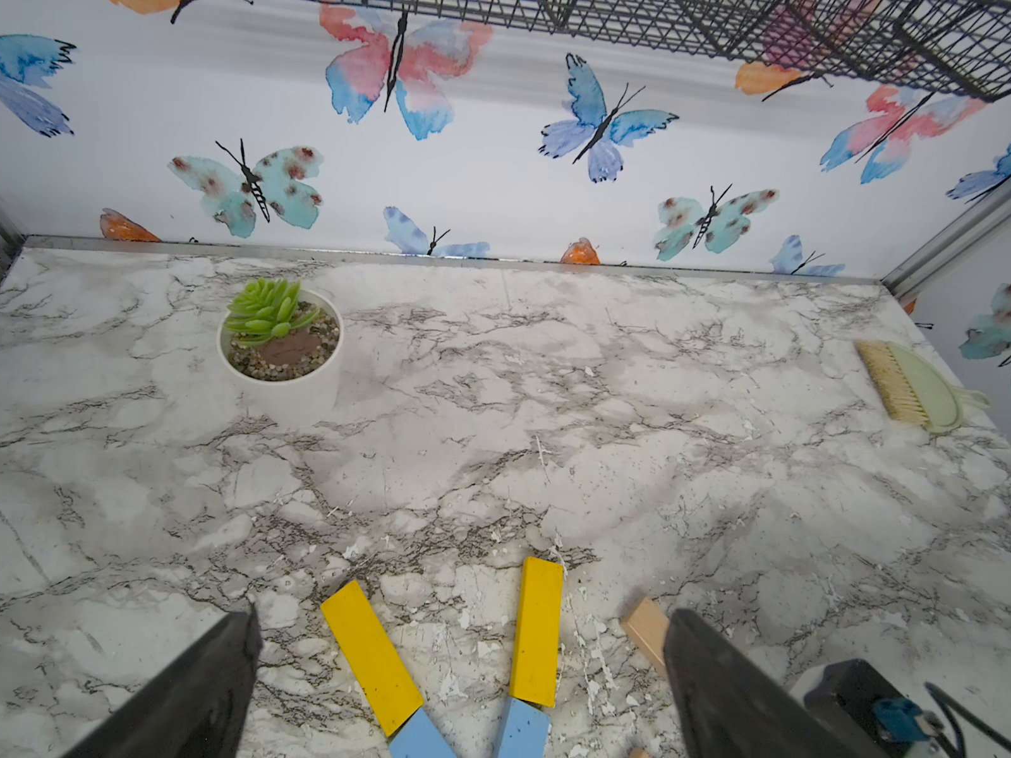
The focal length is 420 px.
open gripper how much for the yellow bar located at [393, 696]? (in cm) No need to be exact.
3 centimetres.
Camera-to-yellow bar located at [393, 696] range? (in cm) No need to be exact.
28 centimetres.
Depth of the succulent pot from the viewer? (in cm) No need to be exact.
34 centimetres.
